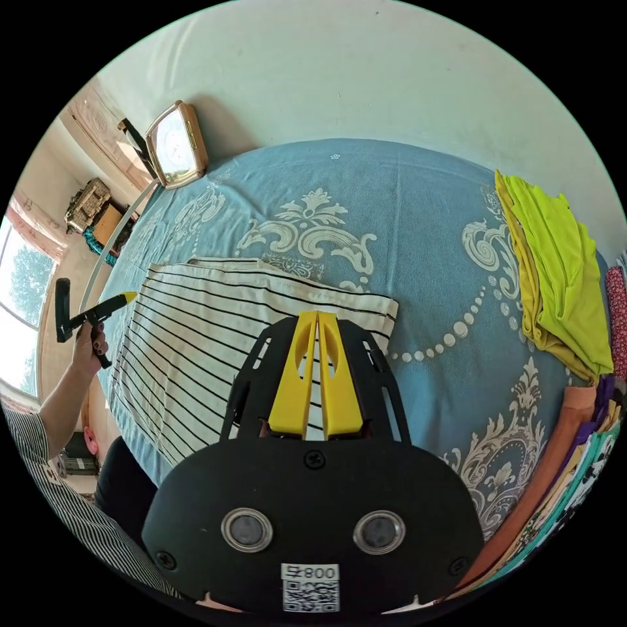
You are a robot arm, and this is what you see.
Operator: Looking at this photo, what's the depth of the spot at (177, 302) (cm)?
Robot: 39.9 cm.
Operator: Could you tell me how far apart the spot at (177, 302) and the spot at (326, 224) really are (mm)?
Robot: 421 mm.
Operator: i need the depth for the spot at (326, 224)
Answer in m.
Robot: 0.371 m.
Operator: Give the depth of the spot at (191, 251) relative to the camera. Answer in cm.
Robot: 47.5 cm.
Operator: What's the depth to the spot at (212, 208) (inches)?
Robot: 20.6 in.
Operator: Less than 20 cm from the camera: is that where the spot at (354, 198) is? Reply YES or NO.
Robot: NO.
